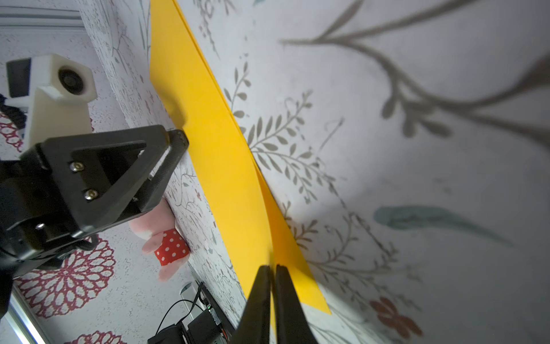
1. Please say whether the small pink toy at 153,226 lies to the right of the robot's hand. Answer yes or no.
no
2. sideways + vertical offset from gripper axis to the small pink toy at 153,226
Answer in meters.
It's 0.264 m left and 0.214 m down.
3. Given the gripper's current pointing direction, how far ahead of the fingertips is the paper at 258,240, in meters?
The paper at 258,240: 0.027 m.
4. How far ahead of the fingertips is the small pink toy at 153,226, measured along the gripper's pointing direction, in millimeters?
267 mm more.
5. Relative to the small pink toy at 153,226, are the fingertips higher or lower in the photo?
The fingertips are lower in the photo.
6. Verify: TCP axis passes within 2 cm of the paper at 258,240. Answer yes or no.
yes
